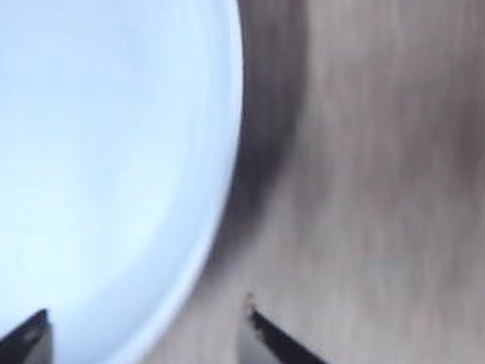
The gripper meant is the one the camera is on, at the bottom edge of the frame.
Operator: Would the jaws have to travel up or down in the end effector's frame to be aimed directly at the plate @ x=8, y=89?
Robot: up
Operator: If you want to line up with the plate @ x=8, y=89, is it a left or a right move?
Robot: left
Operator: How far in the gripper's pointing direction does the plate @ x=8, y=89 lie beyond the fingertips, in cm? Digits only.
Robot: 12.8
